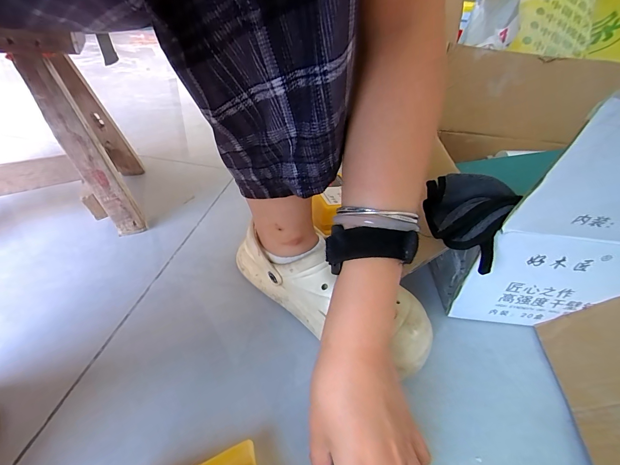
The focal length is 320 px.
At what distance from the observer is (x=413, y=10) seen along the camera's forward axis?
19.2 centimetres

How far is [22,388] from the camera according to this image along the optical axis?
0.272 meters

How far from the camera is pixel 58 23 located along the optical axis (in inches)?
11.54

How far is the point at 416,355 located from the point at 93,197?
0.425 metres

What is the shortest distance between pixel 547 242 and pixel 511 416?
0.166 meters

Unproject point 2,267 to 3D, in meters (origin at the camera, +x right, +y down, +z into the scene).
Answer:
(-0.369, 0.042, 0.382)

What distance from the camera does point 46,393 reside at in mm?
273

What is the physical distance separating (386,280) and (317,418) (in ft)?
0.335

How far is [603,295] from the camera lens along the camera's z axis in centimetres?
34.8

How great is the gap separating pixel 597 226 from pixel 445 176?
0.137m

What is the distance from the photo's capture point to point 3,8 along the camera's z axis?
272 mm

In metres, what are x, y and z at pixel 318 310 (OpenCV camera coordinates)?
(0.009, 0.079, 0.324)

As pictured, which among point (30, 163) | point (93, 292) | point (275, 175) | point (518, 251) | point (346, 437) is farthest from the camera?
point (30, 163)

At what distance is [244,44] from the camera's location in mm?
177

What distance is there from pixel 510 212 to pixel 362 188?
17.0 centimetres

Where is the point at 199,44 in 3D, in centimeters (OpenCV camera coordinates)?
(-6.2, -10.5, 17.7)

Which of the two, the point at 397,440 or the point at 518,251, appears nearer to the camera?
the point at 397,440

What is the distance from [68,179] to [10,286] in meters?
0.147

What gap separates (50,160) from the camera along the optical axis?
16.16 inches

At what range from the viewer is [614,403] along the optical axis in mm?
290

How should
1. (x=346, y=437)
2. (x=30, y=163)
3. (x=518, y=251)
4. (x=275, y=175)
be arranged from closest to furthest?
(x=346, y=437) → (x=275, y=175) → (x=518, y=251) → (x=30, y=163)

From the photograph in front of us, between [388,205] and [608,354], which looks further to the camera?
[608,354]

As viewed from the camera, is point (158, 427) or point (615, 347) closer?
point (158, 427)
